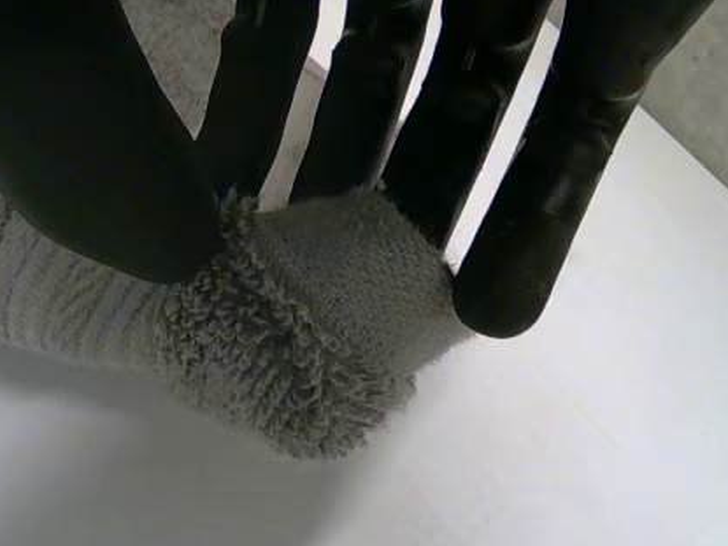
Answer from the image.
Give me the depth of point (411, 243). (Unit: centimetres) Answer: 12.7cm.
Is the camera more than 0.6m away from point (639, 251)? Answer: No.
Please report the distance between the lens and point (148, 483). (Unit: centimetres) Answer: 16.1cm.
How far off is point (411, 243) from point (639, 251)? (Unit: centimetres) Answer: 34.2cm.
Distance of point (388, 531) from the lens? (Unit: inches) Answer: 7.6in.
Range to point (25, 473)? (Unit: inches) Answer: 5.8in.
